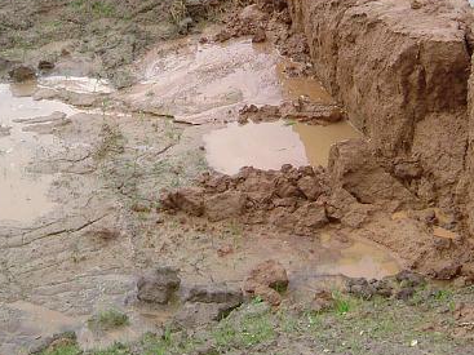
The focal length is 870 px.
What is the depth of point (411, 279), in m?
6.984
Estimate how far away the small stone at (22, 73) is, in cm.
1124.2
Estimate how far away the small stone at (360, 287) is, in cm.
693.0
